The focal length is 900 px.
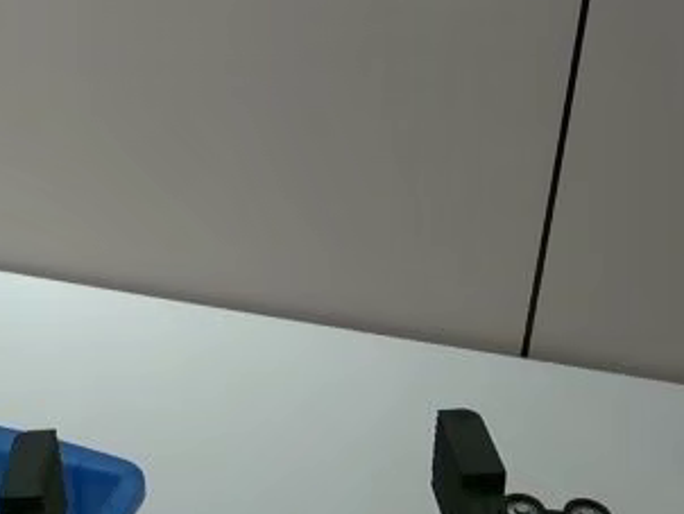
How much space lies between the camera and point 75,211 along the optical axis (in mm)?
600

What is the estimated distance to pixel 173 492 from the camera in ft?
1.444

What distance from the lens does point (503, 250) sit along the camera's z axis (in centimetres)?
56.1

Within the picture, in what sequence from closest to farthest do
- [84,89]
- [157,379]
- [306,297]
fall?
[157,379]
[84,89]
[306,297]

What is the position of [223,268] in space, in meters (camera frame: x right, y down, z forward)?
(-0.081, 0.008, 0.601)

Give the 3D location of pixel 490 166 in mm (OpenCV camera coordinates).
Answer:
(86, -54, 540)

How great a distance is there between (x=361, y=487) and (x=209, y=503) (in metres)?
0.077

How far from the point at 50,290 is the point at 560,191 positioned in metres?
0.339

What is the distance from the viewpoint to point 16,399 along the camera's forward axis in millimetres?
490

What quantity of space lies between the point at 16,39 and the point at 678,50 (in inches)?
15.41

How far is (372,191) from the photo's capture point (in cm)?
56.0

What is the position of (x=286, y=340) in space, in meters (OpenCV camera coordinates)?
(-0.036, 0.053, 0.570)

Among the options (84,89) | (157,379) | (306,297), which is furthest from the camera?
(306,297)

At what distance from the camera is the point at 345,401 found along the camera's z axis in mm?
520

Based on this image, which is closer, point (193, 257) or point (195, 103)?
point (195, 103)

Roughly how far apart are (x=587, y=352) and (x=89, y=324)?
12.40 inches

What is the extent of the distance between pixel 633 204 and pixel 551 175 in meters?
0.048

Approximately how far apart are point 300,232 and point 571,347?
0.604ft

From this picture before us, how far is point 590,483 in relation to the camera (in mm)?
478

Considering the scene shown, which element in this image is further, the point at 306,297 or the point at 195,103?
the point at 306,297

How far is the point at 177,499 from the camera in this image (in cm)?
43.6

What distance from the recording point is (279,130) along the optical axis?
0.552 m
